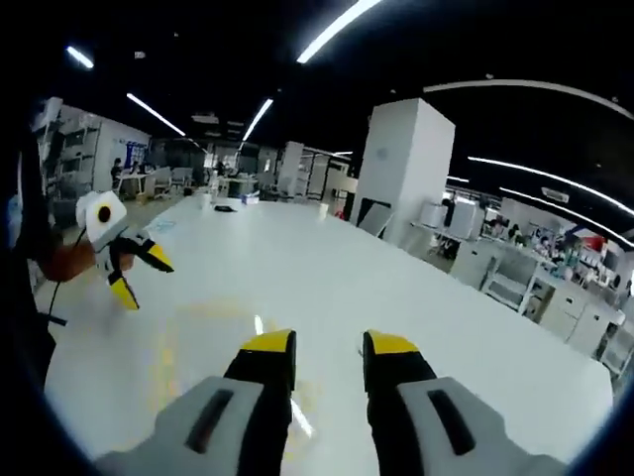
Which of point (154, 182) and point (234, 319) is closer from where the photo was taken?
point (234, 319)

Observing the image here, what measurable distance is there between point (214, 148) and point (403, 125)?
18.662ft

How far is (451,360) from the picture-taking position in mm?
302

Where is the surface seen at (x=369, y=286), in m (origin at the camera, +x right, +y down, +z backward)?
(0.111, 0.125, -0.572)

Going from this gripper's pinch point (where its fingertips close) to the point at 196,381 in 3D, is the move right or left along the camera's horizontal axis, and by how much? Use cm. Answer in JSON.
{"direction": "left", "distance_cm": 18.6}

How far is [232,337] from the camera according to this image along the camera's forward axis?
0.289 metres

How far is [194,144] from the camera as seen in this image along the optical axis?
16.770ft

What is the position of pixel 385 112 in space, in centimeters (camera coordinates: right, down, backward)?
(94.5, -216.9, -293.9)

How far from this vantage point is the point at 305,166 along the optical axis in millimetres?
6150

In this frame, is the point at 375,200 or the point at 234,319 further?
the point at 375,200

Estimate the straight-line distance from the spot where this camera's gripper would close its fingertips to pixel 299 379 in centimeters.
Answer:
18.8

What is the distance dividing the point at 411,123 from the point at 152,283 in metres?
3.221

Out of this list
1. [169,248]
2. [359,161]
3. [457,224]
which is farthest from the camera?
[359,161]

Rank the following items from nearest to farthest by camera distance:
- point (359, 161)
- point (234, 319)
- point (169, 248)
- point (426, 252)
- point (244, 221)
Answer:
point (234, 319) < point (169, 248) < point (244, 221) < point (426, 252) < point (359, 161)

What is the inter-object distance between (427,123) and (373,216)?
2.051m

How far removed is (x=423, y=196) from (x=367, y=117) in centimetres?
227.3

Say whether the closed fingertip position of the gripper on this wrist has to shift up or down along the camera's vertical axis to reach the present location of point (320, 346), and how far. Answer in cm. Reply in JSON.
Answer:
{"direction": "down", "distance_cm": 12.0}

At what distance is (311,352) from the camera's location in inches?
11.87

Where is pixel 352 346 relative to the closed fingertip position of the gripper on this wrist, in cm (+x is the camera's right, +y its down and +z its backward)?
(2.8, 12.7, -20.3)

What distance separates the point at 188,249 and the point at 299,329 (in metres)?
0.455

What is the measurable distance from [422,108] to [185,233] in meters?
3.233

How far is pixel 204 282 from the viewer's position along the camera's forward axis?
1.368 ft

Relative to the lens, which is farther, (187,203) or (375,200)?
(375,200)

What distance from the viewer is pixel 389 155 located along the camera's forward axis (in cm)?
289.2

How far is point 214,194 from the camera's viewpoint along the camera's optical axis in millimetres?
1217

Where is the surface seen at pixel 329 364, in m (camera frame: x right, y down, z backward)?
(0.000, 0.189, -0.283)

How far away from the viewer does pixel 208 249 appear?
588 mm
